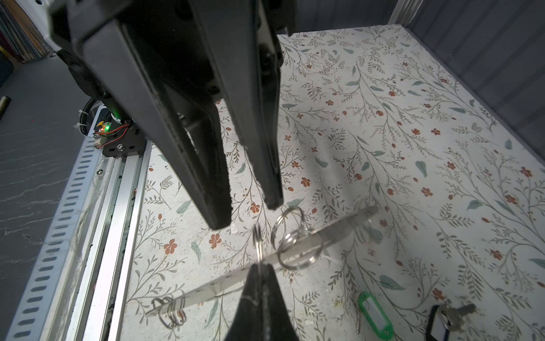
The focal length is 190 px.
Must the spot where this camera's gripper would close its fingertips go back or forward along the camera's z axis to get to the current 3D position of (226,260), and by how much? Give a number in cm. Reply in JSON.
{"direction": "forward", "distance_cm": 17.3}

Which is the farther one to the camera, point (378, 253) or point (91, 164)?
point (91, 164)

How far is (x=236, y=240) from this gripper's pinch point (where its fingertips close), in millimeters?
197

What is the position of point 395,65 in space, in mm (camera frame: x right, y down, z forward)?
(342, -242, 493)

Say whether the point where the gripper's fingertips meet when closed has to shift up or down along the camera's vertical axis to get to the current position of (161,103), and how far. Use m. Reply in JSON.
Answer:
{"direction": "up", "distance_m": 0.072}

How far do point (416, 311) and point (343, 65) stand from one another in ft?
1.589

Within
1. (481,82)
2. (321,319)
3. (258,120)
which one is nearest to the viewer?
(258,120)

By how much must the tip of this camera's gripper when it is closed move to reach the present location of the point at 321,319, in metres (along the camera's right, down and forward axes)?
(0.074, 0.127, 0.140)

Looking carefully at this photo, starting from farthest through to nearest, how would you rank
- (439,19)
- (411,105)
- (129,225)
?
(439,19), (411,105), (129,225)

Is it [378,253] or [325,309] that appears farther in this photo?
[378,253]

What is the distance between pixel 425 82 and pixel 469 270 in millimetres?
391

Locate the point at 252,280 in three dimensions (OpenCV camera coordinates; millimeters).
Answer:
(-4, 45, 80)

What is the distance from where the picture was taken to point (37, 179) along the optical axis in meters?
0.326

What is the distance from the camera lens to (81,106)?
41.5cm

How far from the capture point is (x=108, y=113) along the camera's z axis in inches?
16.16

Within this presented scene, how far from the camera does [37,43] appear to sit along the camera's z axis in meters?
0.487

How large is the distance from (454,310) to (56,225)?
557 mm

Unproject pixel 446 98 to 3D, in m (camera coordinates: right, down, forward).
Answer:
(0.415, -0.141, 0.431)

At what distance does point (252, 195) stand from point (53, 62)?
62.5cm

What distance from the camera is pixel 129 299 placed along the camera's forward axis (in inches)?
9.65

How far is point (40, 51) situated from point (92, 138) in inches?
14.04

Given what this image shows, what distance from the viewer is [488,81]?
1.458ft

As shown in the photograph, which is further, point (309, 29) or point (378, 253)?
point (309, 29)

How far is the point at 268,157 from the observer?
0.072 m

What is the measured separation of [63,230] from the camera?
0.285 metres

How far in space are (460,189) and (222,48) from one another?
1.434 ft

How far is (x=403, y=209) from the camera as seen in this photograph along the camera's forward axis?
30.4 cm
